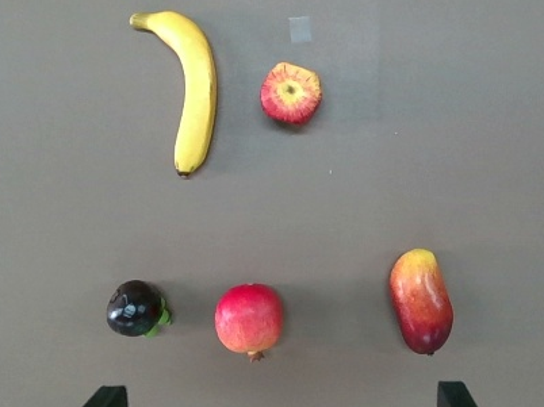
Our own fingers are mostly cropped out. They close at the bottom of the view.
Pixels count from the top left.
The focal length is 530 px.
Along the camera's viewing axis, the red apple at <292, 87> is 21.8 inches out.
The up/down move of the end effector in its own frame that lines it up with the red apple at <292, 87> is 5.7 inches up.
